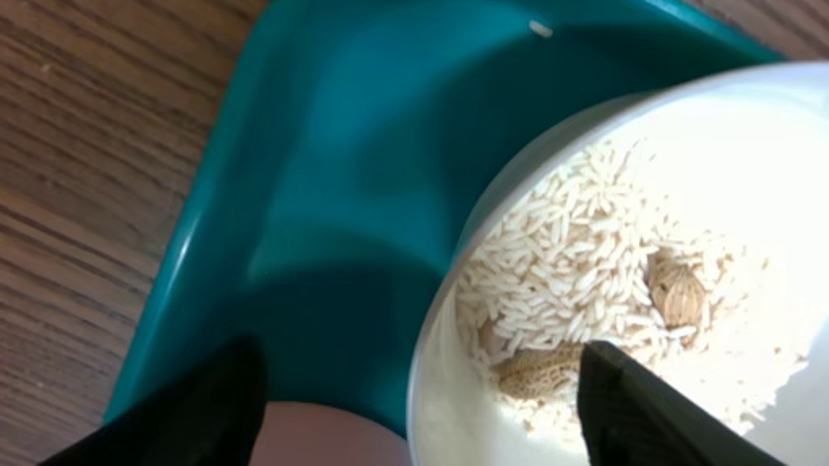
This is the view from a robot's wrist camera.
[INFO] end effector line-up move for the bowl at <800, 159>: right 8.2 cm and up 2.5 cm
[INFO] gripper-frame up/down to the teal tray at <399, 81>: up 3.8 cm
[INFO] lateral correction for the teal tray: left 0.5 cm
